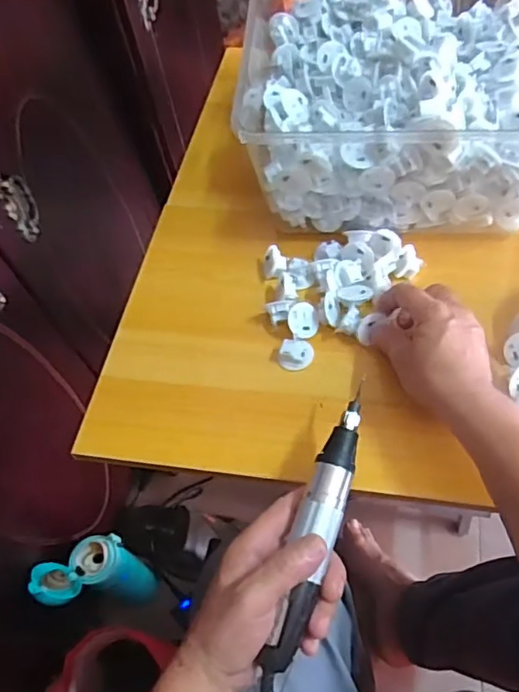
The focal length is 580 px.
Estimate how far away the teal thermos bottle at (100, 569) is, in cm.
80.2
